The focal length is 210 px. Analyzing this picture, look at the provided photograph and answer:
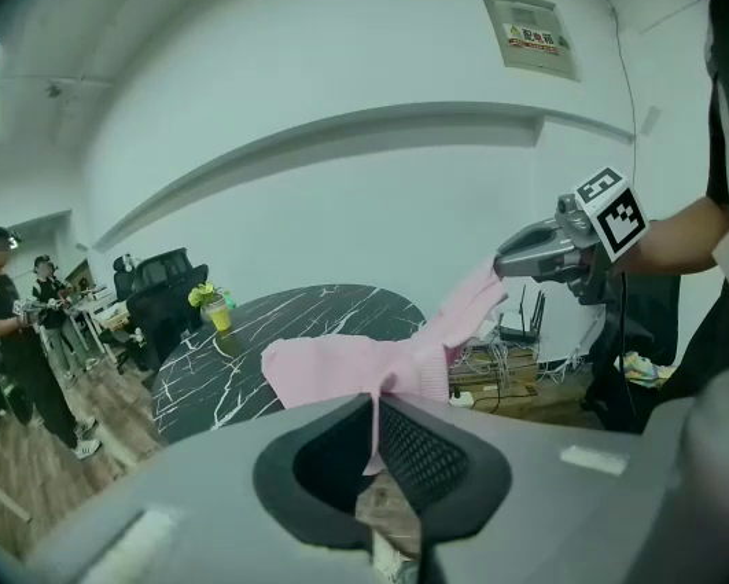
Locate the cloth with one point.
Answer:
(338,367)

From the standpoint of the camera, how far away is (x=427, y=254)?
1.061 metres

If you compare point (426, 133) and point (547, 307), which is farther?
point (547, 307)

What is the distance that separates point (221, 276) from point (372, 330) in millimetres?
1415

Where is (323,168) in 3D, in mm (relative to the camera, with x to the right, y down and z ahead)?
(-220, -653, 995)

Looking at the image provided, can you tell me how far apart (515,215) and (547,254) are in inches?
38.23

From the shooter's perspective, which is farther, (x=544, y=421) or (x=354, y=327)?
(x=544, y=421)

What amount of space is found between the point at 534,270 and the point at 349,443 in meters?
0.259

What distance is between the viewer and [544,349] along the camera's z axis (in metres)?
1.016

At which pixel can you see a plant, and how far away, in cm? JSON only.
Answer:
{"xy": [218, 313], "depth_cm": 60.7}

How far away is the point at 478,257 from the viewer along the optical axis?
1011mm

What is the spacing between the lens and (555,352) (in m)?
1.000

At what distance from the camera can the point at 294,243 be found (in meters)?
1.186

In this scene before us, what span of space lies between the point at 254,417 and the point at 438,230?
104.7cm

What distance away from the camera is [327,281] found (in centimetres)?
123.4

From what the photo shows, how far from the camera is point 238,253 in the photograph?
129.2cm

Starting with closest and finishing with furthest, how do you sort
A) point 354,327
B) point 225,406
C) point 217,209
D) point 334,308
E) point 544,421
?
point 225,406 < point 354,327 < point 334,308 < point 544,421 < point 217,209

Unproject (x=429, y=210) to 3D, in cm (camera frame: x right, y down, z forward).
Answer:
(32.3, -40.9, 97.8)

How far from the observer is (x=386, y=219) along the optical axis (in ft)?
3.395
